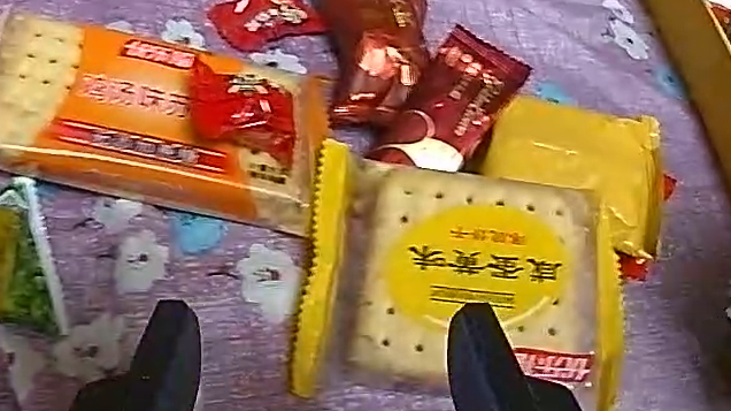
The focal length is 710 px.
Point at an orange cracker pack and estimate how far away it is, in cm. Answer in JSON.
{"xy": [79, 106], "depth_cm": 21.2}
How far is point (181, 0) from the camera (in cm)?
28.0
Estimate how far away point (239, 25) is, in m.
0.274
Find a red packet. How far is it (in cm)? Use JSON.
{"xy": [271, 13], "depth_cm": 27.4}
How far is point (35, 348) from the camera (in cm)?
18.5
